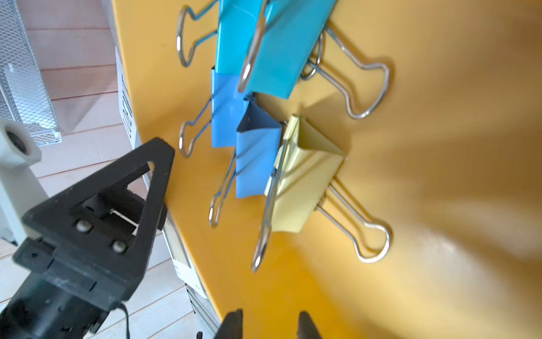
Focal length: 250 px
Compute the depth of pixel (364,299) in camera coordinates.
13.3 cm.
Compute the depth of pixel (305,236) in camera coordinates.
15.7 cm.
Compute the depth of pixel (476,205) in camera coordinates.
8.2 cm.
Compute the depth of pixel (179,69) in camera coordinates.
16.9 cm.
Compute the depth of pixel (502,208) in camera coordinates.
7.7 cm.
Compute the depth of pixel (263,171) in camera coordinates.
15.7 cm.
